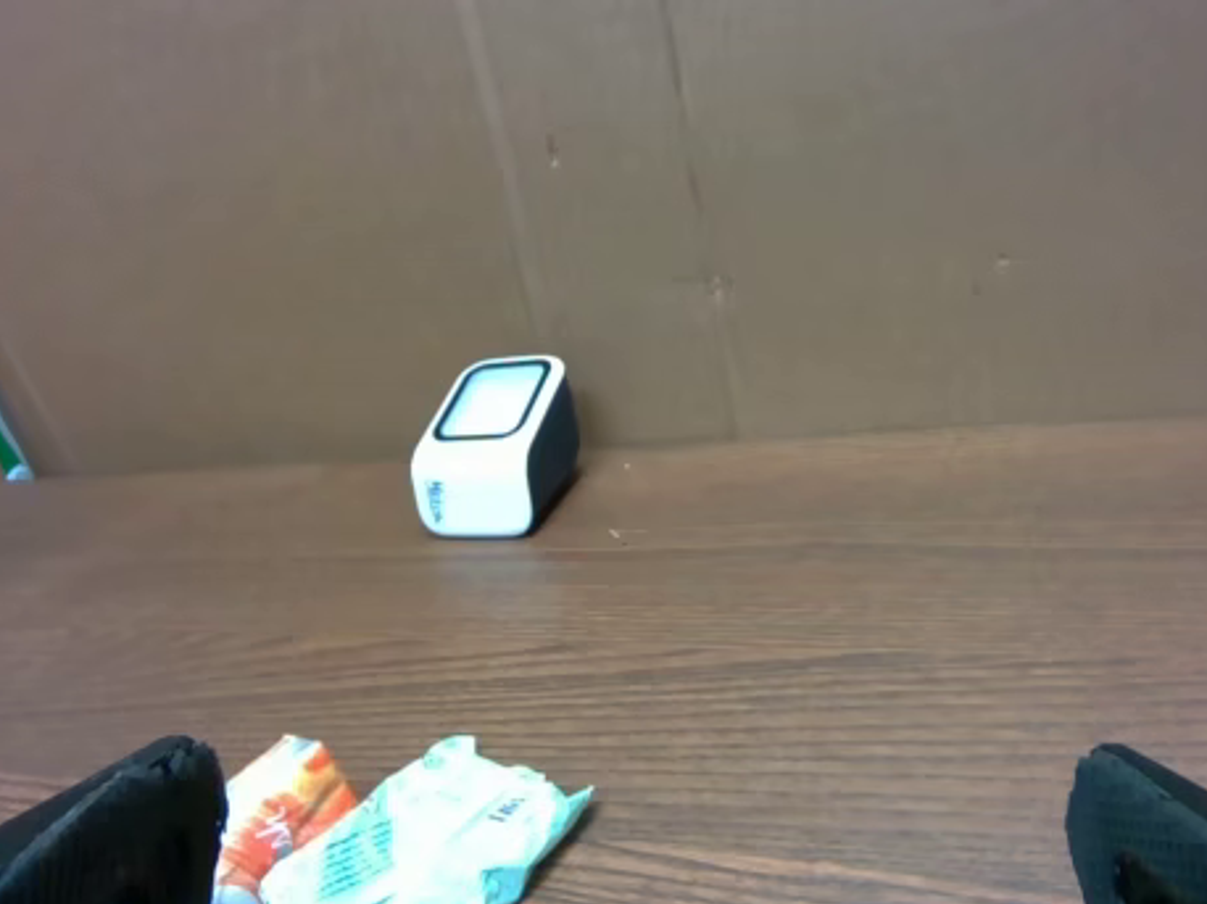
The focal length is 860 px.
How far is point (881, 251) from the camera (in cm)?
57.5
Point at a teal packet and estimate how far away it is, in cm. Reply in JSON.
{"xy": [404, 881], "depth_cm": 29.6}
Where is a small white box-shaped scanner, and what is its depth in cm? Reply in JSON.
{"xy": [494, 470], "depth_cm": 56.2}
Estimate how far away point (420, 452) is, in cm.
58.4
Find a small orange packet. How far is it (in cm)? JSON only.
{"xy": [288, 791], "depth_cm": 31.4}
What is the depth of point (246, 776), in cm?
32.1
